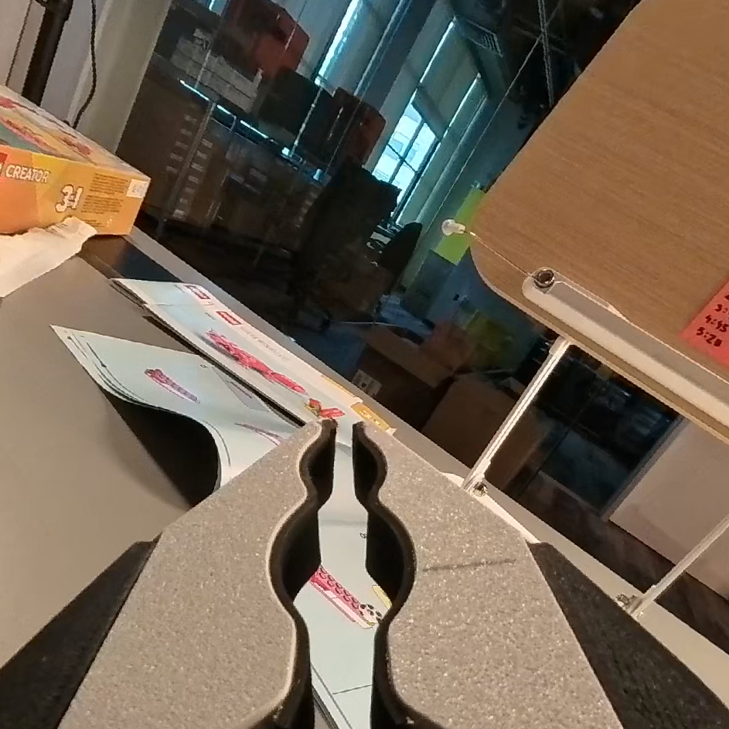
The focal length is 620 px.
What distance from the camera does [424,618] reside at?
0.078m

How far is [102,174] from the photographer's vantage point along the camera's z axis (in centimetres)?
54.1

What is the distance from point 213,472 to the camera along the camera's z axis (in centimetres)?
31.3

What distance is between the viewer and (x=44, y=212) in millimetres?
485

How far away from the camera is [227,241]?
14.703 feet
